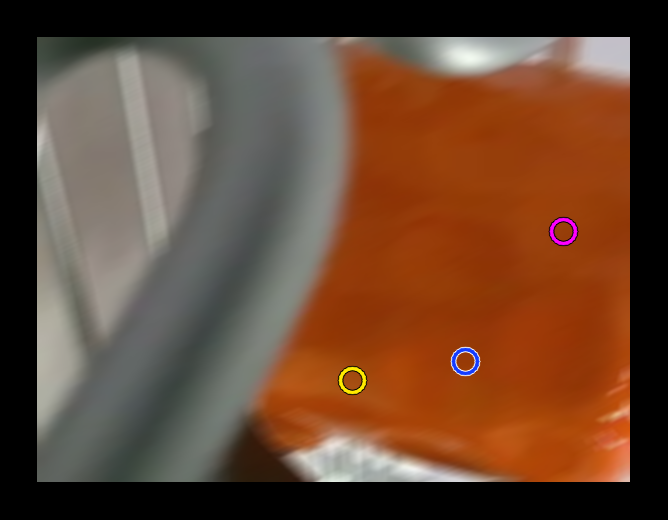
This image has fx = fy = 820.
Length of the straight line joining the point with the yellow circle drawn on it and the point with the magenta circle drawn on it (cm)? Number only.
4.3
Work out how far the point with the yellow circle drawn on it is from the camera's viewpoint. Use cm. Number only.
14.3
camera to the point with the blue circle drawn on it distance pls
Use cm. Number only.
14.3
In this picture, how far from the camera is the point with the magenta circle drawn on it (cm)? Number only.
14.5
